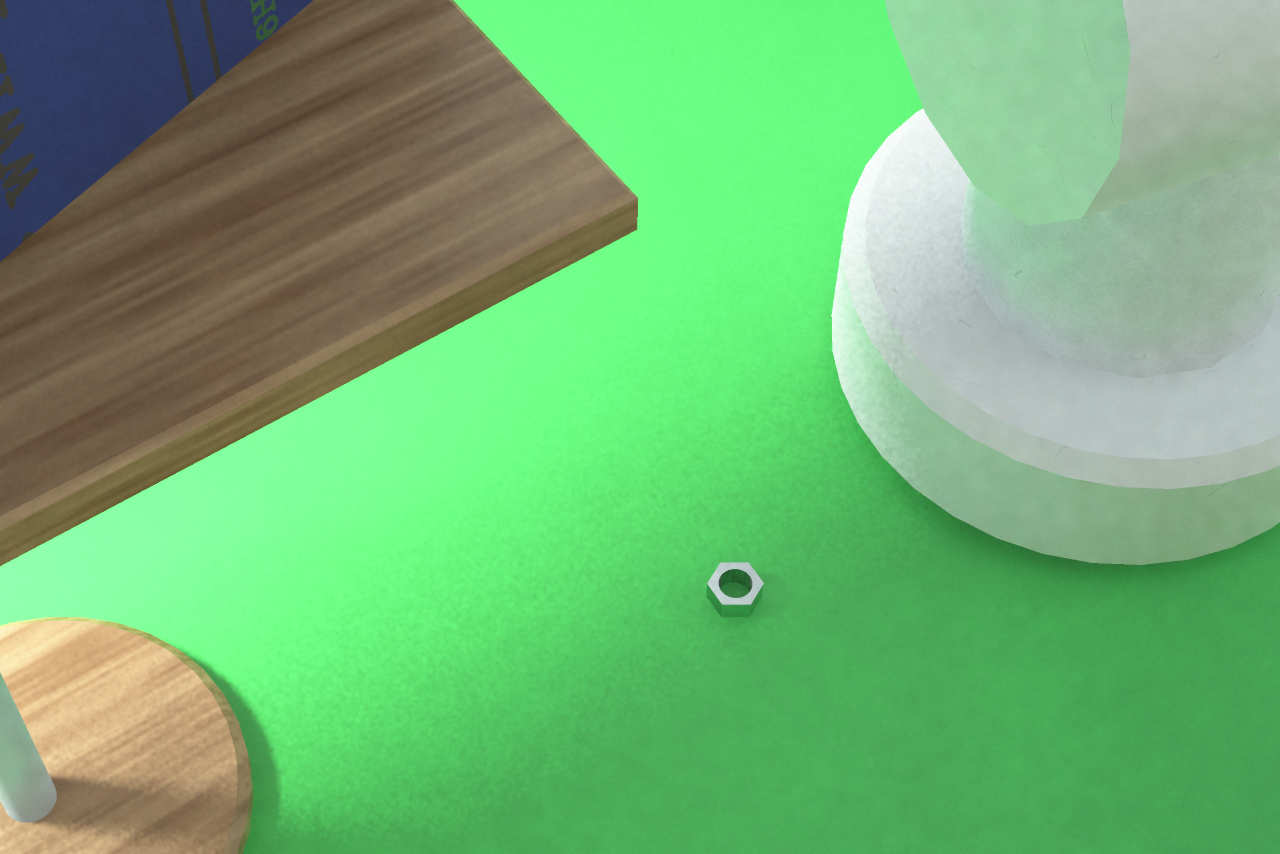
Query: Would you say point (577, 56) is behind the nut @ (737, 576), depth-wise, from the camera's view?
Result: yes
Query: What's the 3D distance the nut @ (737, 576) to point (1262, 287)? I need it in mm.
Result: Close to 114 mm.
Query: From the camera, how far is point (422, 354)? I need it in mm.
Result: I'd estimate 450 mm.
